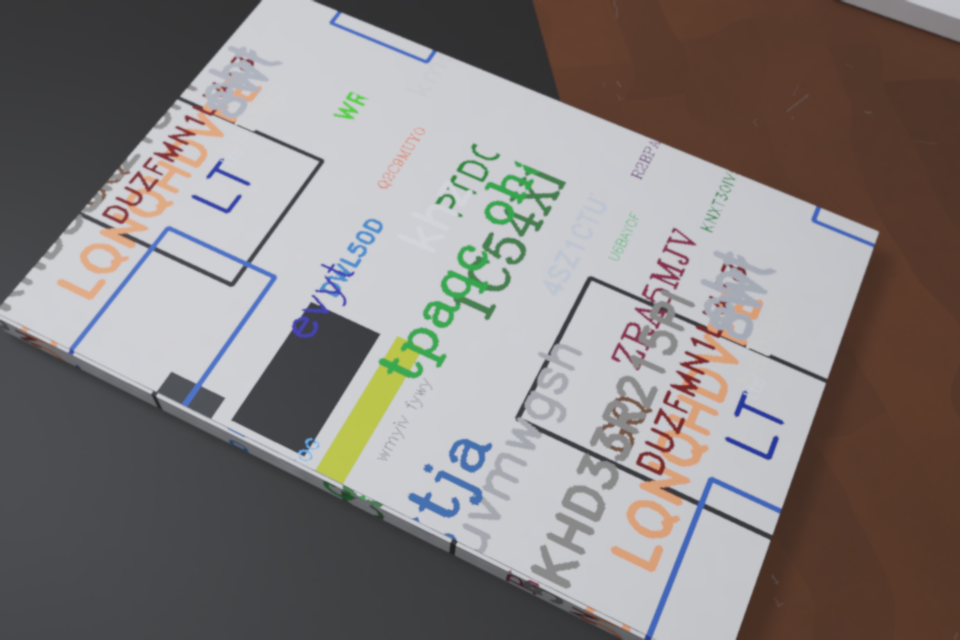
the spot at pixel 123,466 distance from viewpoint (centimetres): 30.7
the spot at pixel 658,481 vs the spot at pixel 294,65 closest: spot at pixel 658,481
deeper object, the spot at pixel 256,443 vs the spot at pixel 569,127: spot at pixel 569,127
